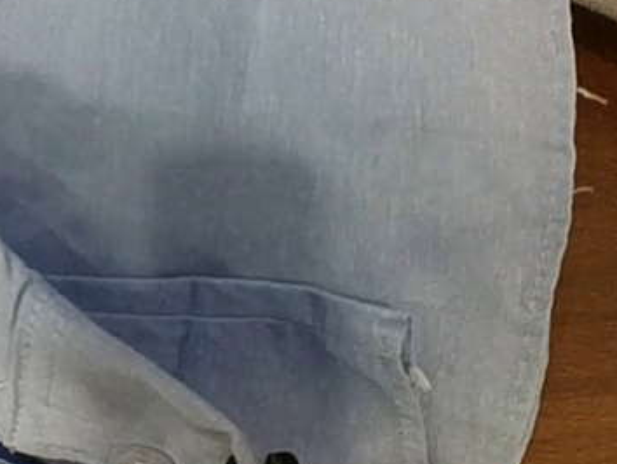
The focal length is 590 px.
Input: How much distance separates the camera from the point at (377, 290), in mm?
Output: 122 millimeters
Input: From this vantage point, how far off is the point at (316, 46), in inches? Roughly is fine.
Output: 5 inches
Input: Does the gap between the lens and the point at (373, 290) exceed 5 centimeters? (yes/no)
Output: Yes
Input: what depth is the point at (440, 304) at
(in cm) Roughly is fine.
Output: 12 centimeters
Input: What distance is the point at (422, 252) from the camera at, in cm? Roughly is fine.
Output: 12 centimeters
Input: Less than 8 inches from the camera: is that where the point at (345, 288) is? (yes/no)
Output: Yes
